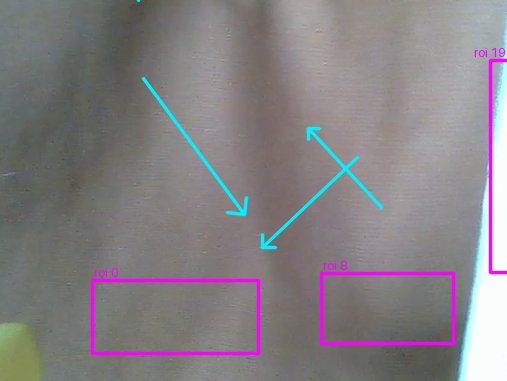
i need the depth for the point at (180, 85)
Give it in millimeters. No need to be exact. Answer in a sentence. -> The distance between the lens and the point at (180, 85) is 132mm.
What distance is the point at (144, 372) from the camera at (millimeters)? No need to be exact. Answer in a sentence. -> Seen from the camera, the point at (144, 372) lies at a depth of 145mm.
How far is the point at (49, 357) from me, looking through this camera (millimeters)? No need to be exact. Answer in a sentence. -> The camera is separated from the point at (49, 357) by 147mm.
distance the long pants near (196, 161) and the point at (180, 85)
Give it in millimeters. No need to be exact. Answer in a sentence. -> In the real scene, the long pants near (196, 161) and the point at (180, 85) are separated by 21mm, point to point.
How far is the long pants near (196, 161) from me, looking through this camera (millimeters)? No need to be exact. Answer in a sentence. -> The camera is separated from the long pants near (196, 161) by 134mm.
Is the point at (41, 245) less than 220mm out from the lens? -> yes
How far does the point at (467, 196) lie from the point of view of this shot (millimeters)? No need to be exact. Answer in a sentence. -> From the lens, the point at (467, 196) is about 129mm away.
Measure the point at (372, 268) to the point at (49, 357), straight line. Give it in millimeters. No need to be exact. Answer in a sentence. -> Going straight from the point at (372, 268) to the point at (49, 357) covers 100mm.
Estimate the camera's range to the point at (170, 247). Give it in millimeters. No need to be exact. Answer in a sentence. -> The camera's distance to the point at (170, 247) comes out to 139mm.
